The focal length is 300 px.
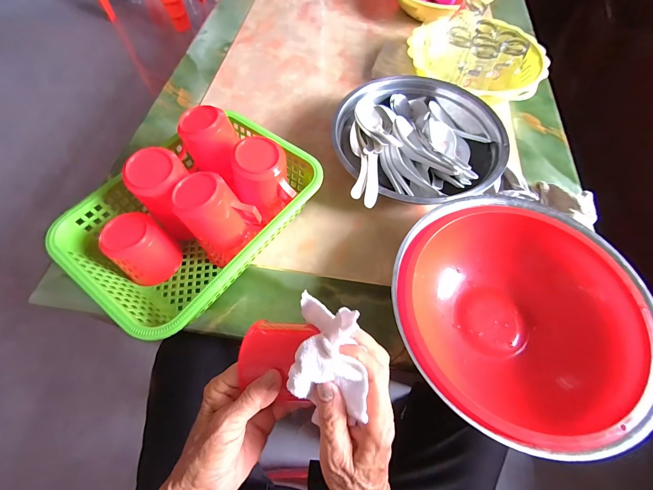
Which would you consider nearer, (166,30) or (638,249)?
(638,249)

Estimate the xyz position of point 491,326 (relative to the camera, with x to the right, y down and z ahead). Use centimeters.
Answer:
(20.8, 10.3, 38.1)

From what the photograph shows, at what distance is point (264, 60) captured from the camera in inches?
25.76

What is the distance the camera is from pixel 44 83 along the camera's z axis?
1.334 metres

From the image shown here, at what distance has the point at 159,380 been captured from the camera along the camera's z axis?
1.370 ft

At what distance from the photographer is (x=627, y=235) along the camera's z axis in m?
0.930

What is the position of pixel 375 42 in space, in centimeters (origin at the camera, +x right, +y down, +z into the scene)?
(10.9, -45.5, 67.9)

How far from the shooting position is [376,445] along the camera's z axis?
217mm

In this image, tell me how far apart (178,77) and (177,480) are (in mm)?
687

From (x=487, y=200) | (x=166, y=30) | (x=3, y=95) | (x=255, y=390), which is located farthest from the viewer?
(x=166, y=30)

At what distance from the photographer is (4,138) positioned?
118.7 cm

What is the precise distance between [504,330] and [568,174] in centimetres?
32.0

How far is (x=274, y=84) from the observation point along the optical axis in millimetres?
619

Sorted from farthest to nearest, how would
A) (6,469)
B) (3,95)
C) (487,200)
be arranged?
(3,95) → (6,469) → (487,200)

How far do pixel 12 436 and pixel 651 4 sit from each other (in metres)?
2.082

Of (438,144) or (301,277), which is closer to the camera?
(301,277)

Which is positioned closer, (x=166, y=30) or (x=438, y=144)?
(x=438, y=144)

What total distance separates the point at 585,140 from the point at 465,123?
0.967 metres

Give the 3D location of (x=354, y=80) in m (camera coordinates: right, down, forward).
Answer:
(0.057, -0.337, 0.619)

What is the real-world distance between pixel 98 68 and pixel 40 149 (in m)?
0.520

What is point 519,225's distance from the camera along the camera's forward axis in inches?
14.96

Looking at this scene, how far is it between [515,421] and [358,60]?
67.9cm

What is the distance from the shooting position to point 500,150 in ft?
1.458
